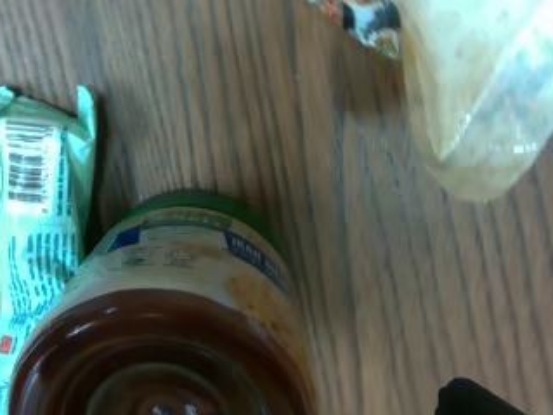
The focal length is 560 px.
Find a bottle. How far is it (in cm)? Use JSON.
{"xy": [165, 400], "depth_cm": 11.6}
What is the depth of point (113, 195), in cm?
19.0
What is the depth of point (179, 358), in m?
0.112
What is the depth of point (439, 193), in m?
0.186
